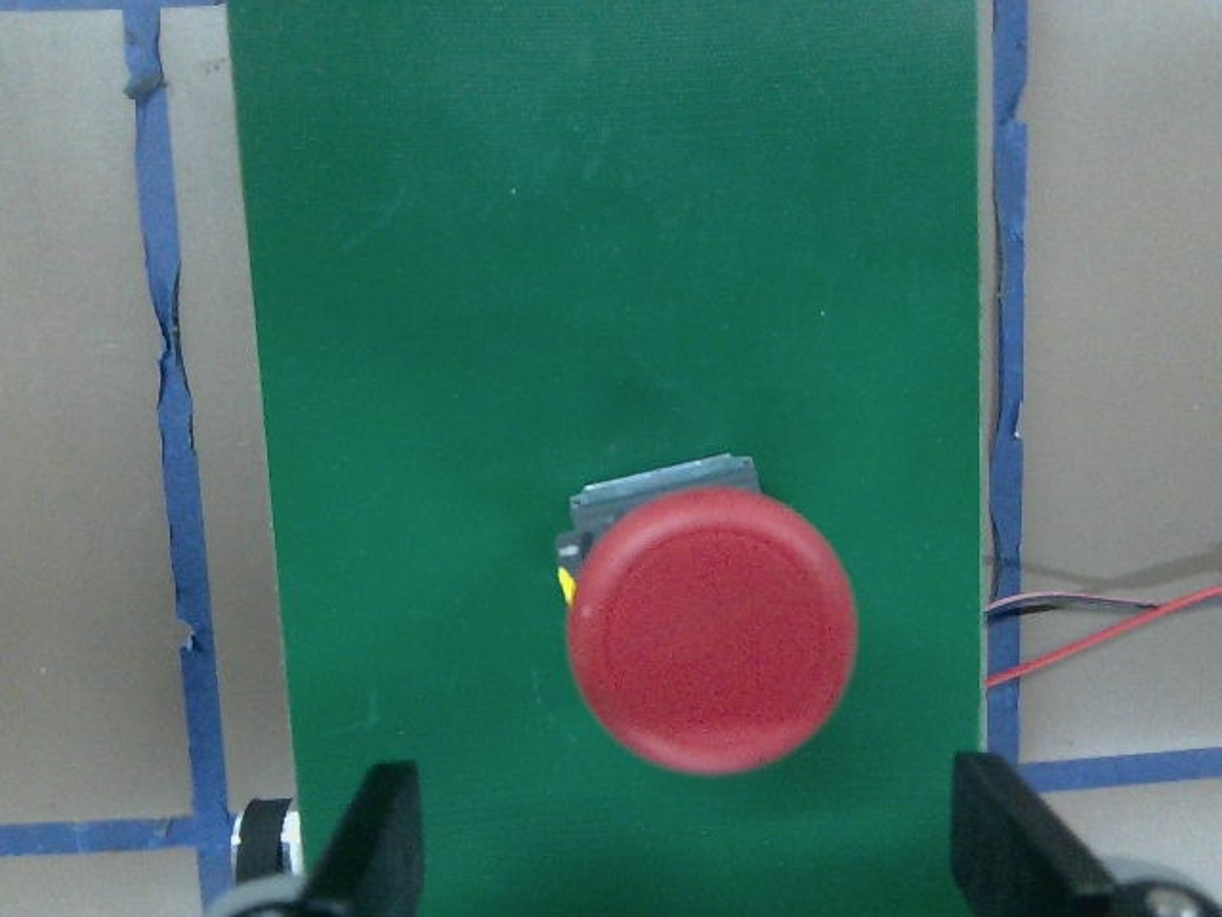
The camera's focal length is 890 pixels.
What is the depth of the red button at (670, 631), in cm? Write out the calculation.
True size ~ 4.7 cm
Endpoints: (569, 631), (856, 631)
Size in the image = 856 - 569 = 287 px
Depth = focal length * true size / size in the image = 890 * 4.7 / 287 = 14.6 cm
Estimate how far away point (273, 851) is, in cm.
22.2
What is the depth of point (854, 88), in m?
0.18
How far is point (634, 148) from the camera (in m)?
0.18
